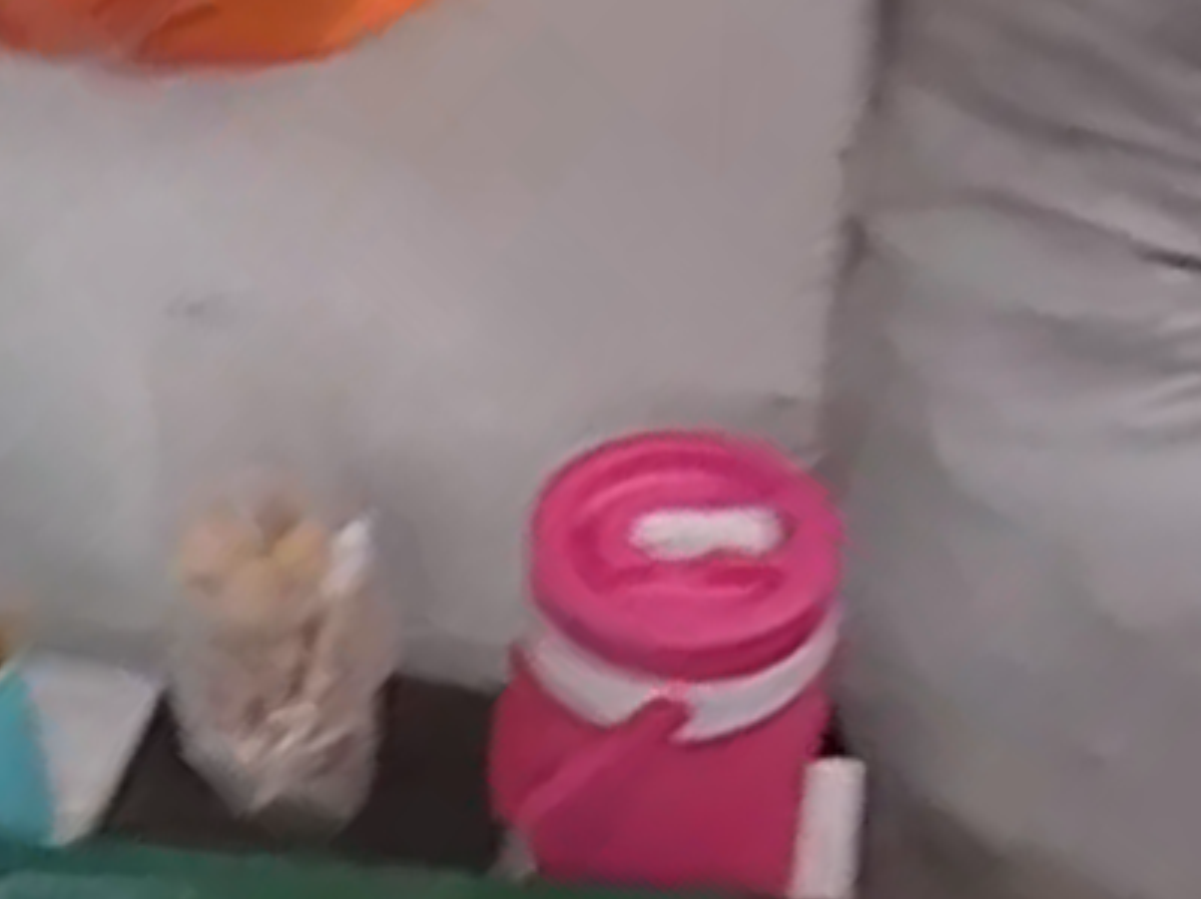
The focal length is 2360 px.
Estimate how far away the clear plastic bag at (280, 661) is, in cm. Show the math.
Endpoints: (296, 496), (267, 828)
Real span ≈ 16.9 cm
Span in pixels = √((296 − 267)² + (828 − 496)²) = 333 px
Distance = focal length × real span ÷ span in pixels = 2360 × 16.9 ÷ 333 = 119.8 cm
